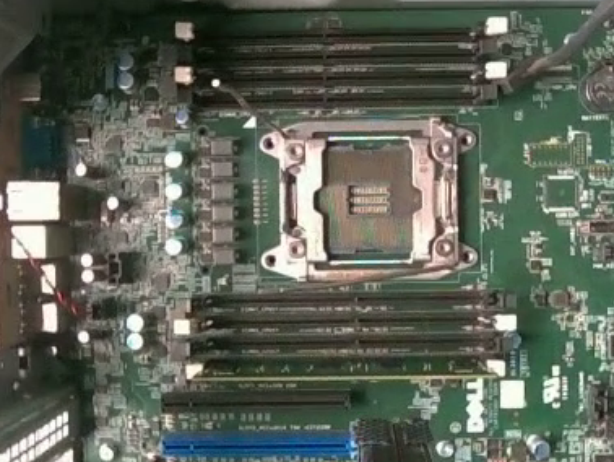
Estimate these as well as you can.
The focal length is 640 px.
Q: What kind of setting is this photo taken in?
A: The inside of a computer case.
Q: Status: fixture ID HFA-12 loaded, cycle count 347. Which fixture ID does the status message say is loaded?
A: HFA-12
Q: Need depth of the spot at [236, 209] from the camera. Answer in m.
A: 0.311
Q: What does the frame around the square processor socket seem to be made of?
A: It seems to be made of shiny silver metal.
Q: what depth is the spot at [543, 244] at
Answer in m.
A: 0.301
Q: Give me the range from the camera to the motherboard @ [549, 261]. Answer in m.
A: 0.301
Q: Tell me how far into the scene the spot at [244, 436] sits, measured from the camera. Answer in m.
A: 0.310
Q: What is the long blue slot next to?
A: It is next to a long black slot, which runs alongside it.
